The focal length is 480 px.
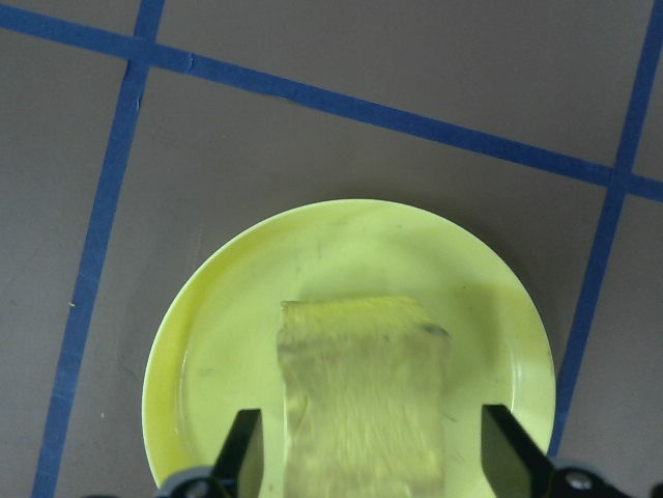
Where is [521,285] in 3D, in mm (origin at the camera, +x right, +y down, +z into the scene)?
(87, 17, 224)

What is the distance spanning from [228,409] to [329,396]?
0.056 metres

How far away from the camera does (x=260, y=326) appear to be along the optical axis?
0.739 feet

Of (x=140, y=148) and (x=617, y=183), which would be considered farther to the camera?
(x=617, y=183)

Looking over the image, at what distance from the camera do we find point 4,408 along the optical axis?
220 millimetres

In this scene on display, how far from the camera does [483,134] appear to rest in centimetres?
23.3

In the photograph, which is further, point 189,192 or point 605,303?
point 605,303

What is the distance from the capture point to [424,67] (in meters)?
0.228

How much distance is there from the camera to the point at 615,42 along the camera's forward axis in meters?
0.236

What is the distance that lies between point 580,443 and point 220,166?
23.0 cm

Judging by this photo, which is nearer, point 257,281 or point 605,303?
point 257,281

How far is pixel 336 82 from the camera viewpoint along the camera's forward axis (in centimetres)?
22.5

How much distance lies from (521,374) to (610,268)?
7.2cm

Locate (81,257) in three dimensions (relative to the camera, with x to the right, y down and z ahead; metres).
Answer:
(-0.116, 0.004, 0.219)

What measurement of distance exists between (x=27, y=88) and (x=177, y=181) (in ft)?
0.250

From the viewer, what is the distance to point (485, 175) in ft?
0.769

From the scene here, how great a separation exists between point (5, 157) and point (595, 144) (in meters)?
0.278

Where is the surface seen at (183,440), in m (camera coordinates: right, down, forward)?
(-0.070, 0.089, 0.221)

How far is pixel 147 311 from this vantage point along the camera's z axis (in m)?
0.223

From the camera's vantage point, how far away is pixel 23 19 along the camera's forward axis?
21.0 cm

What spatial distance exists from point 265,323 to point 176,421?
6.0 centimetres
